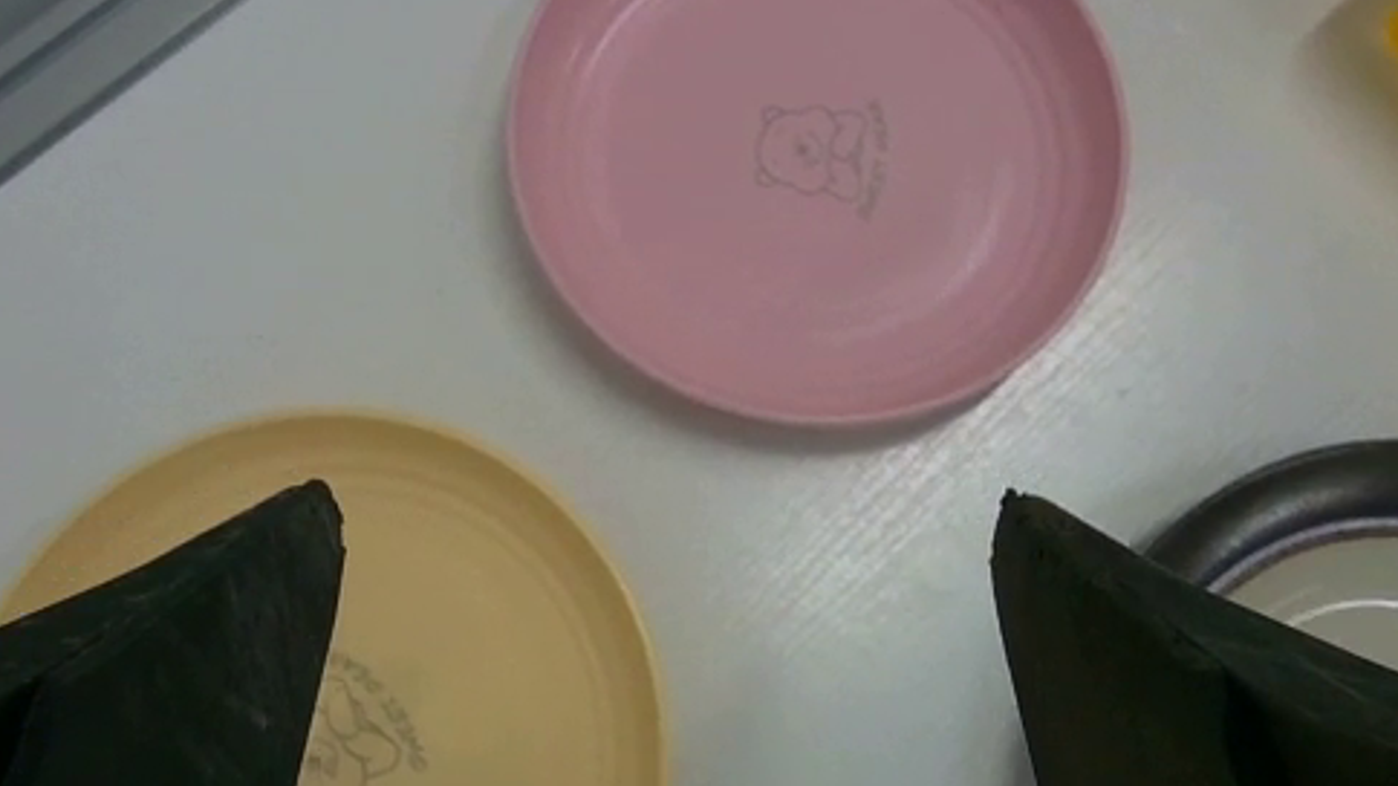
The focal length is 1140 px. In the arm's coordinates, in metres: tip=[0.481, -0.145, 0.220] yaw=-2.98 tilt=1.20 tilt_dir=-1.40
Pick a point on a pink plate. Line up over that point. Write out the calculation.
Pink plate: at (815, 137)
Going straight down, the gripper lands at: (713, 662)
Offset right in the picture ≈ 0.036 m
Offset up in the picture ≈ 0.170 m
Picture right, in the arm's axes = (cos(yaw), sin(yaw)) = (cos(-2.98), sin(-2.98)) = (-0.987, -0.161)
Picture up, in the arm's axes = (-sin(yaw), cos(yaw)) = (0.161, -0.987)
Move = offset right · picture right + offset up · picture up = 0.036 · (-0.987, -0.161) + 0.170 · (0.161, -0.987) = (-0.008, -0.174) m
Target = tip + move = (0.481, -0.145) + (-0.008, -0.174) = (0.473, -0.319) m
Length of the move = √((-0.008)² + (-0.174)²) = 0.174 m
Lined up to begin with (within 0.02 m)? 0.174 ≥ 0.02, so no
